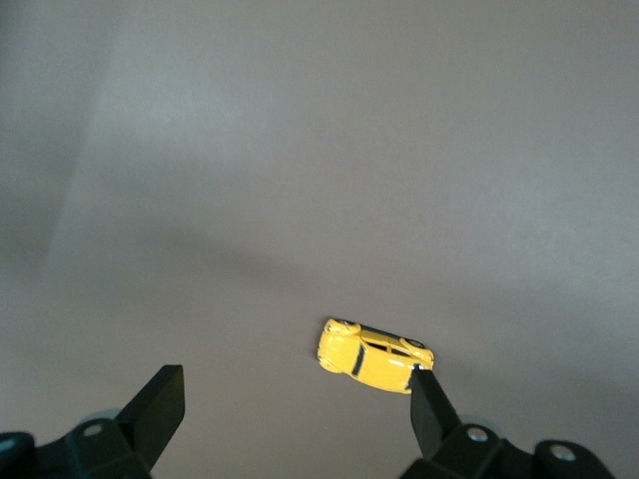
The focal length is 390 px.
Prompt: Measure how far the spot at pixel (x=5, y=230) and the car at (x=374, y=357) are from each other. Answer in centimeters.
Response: Around 39.5 cm

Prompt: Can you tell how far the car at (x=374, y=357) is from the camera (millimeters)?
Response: Around 335 mm

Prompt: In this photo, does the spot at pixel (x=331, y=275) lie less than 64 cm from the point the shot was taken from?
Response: Yes

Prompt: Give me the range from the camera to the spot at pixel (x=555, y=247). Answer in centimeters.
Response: Around 34.1 cm

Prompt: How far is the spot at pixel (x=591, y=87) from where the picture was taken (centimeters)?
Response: Around 32.3 cm

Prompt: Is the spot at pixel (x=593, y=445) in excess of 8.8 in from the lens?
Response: Yes

